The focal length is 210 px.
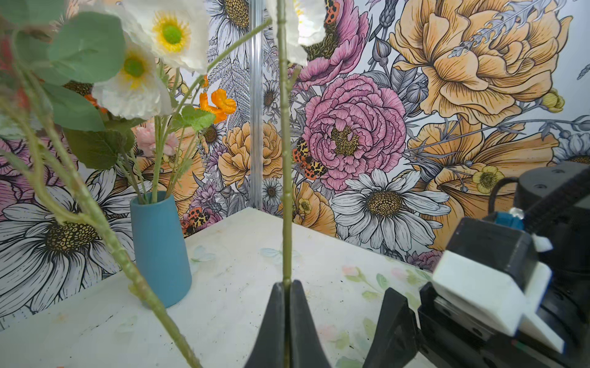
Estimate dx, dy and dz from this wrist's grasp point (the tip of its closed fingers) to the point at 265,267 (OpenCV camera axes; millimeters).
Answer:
(-58, 176, 458)

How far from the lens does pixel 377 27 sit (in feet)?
1.897

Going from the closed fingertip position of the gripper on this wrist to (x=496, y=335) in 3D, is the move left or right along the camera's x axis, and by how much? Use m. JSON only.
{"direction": "right", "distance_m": 0.144}

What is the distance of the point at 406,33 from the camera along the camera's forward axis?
0.547 m

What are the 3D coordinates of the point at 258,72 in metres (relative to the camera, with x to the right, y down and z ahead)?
(-0.111, -0.380, 0.807)

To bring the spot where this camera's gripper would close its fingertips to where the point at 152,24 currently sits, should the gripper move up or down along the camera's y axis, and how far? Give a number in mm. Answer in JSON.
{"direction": "up", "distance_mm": 148}

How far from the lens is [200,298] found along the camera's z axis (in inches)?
17.99

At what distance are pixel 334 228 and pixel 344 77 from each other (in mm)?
492

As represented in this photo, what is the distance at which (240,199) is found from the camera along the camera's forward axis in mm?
884

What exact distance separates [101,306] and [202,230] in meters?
0.310

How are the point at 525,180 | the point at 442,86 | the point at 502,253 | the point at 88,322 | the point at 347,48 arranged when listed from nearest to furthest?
the point at 502,253 < the point at 525,180 < the point at 88,322 < the point at 442,86 < the point at 347,48

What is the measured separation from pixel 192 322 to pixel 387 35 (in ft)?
2.620

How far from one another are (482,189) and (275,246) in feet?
1.885

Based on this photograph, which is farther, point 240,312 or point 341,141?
point 341,141

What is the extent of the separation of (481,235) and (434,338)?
0.418 ft

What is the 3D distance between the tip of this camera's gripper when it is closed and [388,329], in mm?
135

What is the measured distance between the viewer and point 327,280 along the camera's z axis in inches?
20.51

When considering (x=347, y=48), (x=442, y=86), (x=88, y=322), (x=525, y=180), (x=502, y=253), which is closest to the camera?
(x=502, y=253)

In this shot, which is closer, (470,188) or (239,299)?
(239,299)

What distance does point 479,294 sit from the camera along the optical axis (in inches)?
4.14

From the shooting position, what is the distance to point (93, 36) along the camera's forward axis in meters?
0.110

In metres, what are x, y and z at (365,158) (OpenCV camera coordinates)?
(0.252, -0.056, 0.669)

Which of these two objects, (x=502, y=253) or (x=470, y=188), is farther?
(x=470, y=188)

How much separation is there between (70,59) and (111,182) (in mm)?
499

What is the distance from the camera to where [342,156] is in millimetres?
708

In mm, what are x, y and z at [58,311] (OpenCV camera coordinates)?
(-459, 253, 414)

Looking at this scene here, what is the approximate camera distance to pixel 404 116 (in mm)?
587
